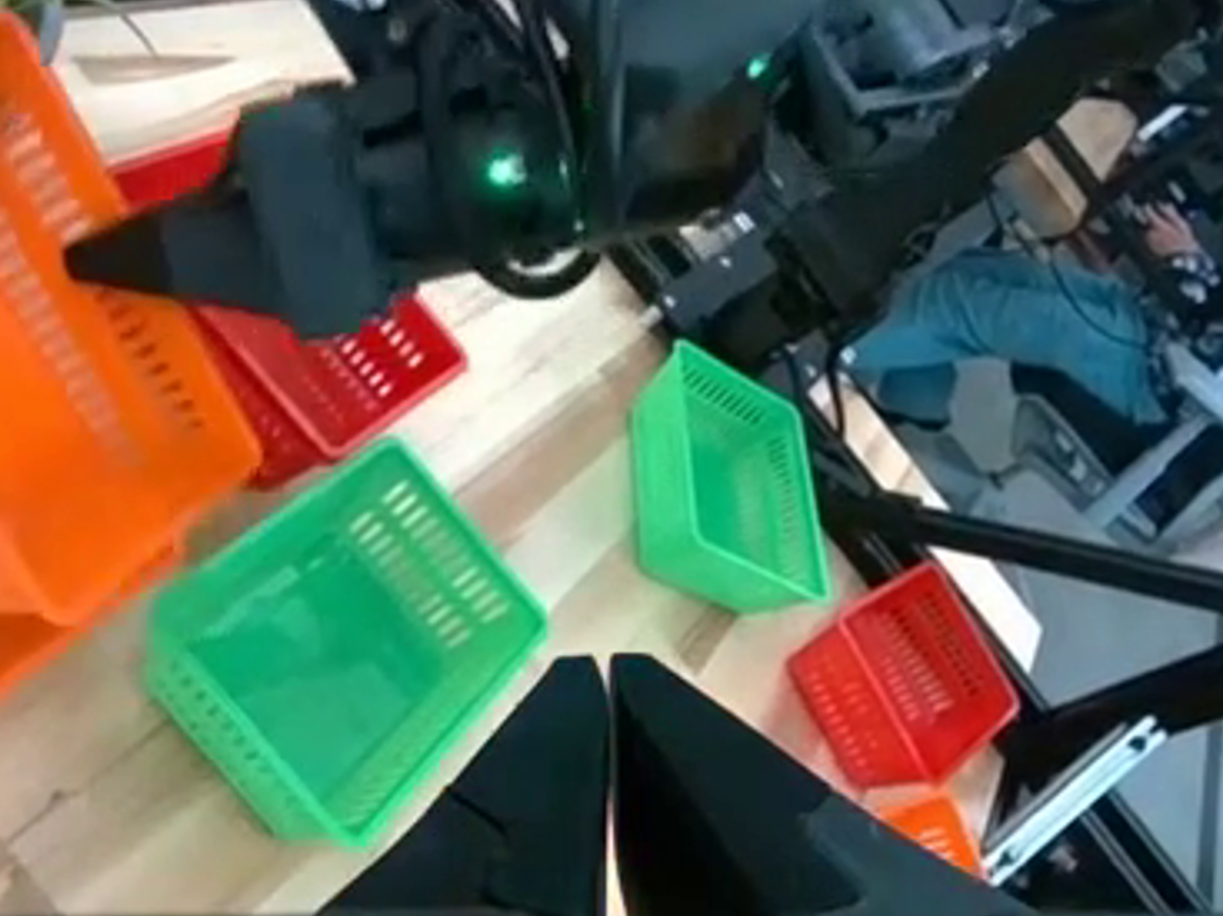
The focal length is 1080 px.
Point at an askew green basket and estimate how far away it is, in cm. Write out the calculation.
Location: (718, 444)
Edge pixels: (698, 351), (742, 610)
Size in the image = sqrt((742 - 698)^2 + (610 - 351)^2) = 263 px
Actual size ≈ 16.8 cm
Distance from the camera = focal length * actual size / size in the image = 1080 * 16.8 / 263 = 69.0 cm
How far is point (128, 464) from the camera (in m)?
0.371
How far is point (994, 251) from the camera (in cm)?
208.6
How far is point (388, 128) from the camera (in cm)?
30.5
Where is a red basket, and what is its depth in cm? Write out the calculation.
Location: (941, 674)
Edge pixels: (857, 605), (952, 770)
Size in the image = sqrt((952 - 857)^2 + (770 - 605)^2) = 190 px
Actual size ≈ 12.5 cm
Distance from the camera = focal length * actual size / size in the image = 1080 * 12.5 / 190 = 71.1 cm
